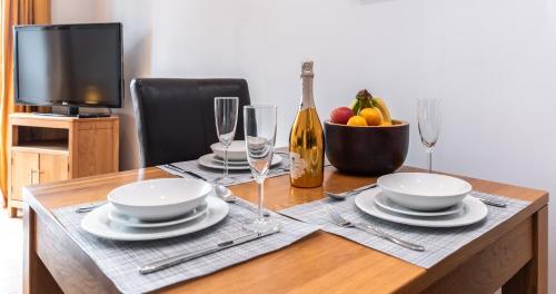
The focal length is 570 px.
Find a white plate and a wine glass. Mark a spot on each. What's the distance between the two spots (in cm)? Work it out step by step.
White plate: pixel (155, 233), depth ≈ 99.7 cm
Wine glass: pixel (260, 156), depth ≈ 108.0 cm
Gap across the image ≈ 22.5 cm
Depth gap = 108.0 - 99.7 = 8.3 cm
Total distance = √(gap across the image² + depth gap²) = √(22.5² + 8.3²) = 24.0 cm
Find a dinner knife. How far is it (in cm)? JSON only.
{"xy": [202, 252], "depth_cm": 94.8}
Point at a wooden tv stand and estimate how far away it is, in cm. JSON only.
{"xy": [58, 150], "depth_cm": 334.8}
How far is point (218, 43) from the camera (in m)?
2.731
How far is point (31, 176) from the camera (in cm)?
342.2
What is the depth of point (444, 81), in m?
1.760
